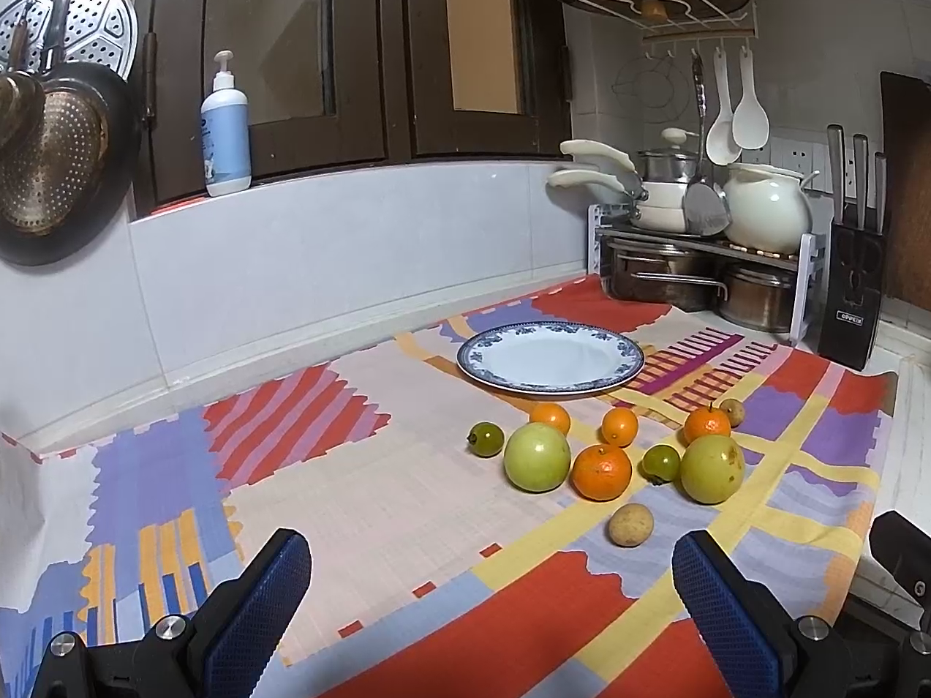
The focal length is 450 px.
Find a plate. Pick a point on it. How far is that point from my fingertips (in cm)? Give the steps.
Where the fingertips would meet: at (490, 524), depth ~ 13.1 cm
Plate: at (547, 357), depth ~ 54.3 cm
Forward = object depth - fingertip depth = 54.3 - 13.1 = 41.2 cm
Right of the fingertips ~ 6.9 cm
Down from the fingertips ~ -9.5 cm
Total distance = sqrt(forward**2 + right**2 + down**2) = sqrt(41.2**2 + 6.9**2 + (-9.5)**2) = 42.8 cm
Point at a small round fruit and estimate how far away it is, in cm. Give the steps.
Position in the image: (534, 453)
Edges: (536, 423), (536, 492)
Size in pixels = 492 - 423 = 69 px
Physical size ~ 4.9 cm
Depth = focal length * physical size / size in pixels = 450 * 4.9 / 69 = 32.0 cm
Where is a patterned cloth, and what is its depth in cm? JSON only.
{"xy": [482, 680], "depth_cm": 19.3}
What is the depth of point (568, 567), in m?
0.258
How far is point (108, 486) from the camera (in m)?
0.328
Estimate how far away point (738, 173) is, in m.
0.518
